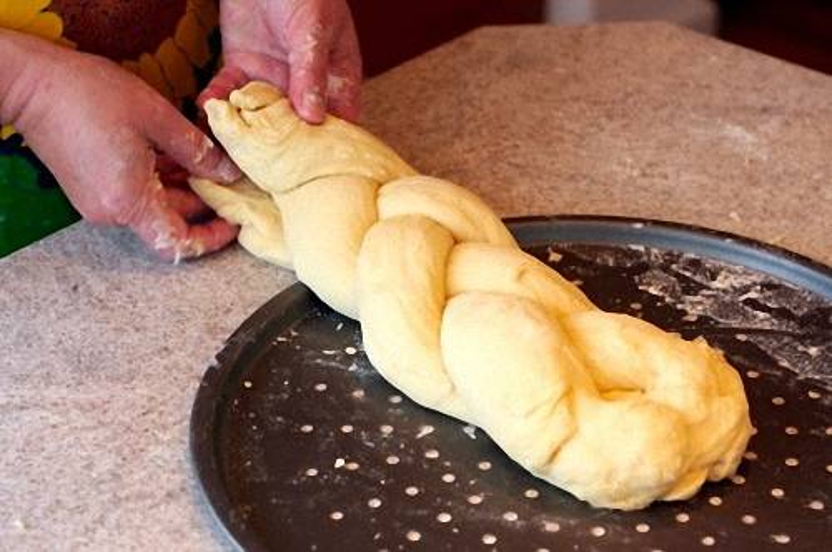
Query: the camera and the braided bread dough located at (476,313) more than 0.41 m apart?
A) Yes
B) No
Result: A
